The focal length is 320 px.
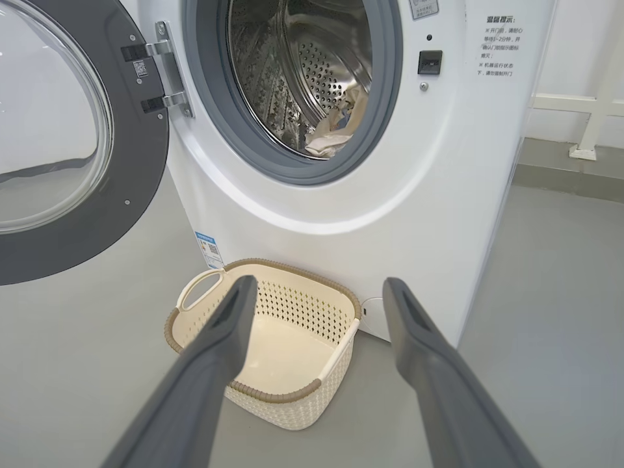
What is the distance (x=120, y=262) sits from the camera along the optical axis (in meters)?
0.86

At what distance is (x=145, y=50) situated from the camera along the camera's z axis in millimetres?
441

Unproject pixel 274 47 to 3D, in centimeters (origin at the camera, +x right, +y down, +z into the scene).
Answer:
(-7.5, -37.7, 63.8)

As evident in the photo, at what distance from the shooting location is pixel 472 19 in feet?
0.84

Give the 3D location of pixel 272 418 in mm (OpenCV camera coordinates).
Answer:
(-53, 249, 426)

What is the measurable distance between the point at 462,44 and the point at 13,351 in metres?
0.93

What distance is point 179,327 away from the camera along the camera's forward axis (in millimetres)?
507

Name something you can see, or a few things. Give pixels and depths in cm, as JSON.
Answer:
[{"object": "darker skirting strip", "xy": [610, 186], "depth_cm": 87.4}]

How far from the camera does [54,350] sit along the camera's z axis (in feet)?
2.06

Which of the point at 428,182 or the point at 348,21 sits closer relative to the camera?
the point at 428,182

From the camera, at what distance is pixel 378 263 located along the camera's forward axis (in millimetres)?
460

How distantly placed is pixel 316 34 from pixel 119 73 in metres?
0.38

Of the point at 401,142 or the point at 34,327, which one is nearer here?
the point at 401,142

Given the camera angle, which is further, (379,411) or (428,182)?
(379,411)

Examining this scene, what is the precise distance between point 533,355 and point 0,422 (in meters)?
0.90

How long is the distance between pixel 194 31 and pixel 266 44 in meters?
0.23

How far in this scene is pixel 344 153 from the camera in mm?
413

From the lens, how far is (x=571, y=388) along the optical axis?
18.69 inches
